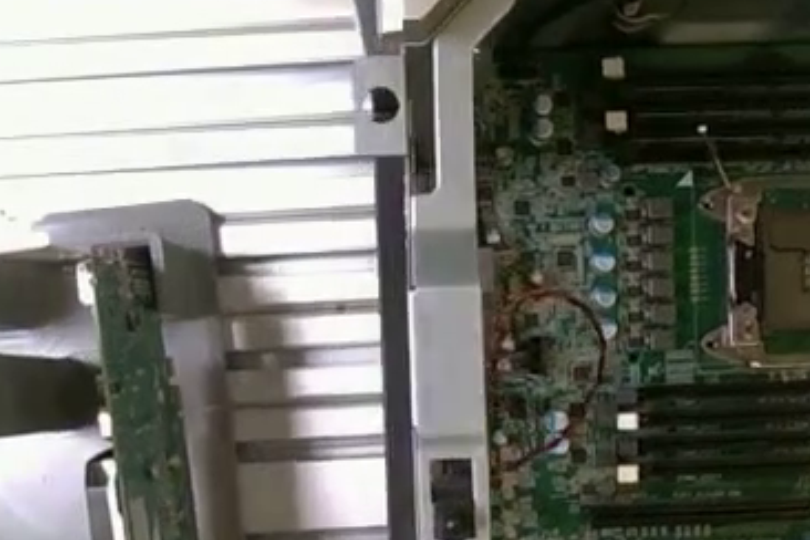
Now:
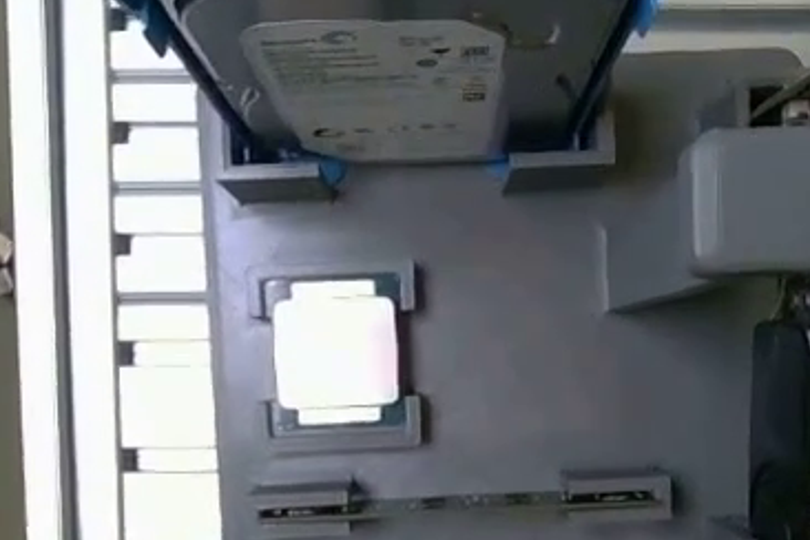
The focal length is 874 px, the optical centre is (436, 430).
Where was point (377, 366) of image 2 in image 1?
out of view
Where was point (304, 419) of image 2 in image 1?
out of view
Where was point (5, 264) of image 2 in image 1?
out of view
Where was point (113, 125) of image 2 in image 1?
out of view
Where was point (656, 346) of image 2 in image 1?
hidden
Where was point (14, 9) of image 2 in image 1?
out of view
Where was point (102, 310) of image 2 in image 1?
out of view
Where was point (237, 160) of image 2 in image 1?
out of view
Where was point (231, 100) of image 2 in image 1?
out of view
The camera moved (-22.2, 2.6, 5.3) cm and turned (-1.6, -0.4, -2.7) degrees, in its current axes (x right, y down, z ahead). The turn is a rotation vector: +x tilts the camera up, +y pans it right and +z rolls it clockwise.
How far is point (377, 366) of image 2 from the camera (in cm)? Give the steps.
Same point in image 1: out of view, so can't triangulate
Estimated depth ≈ 30.2 cm
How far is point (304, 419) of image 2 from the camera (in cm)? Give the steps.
Same point in image 1: out of view, so can't triangulate
Estimated depth ≈ 30.4 cm
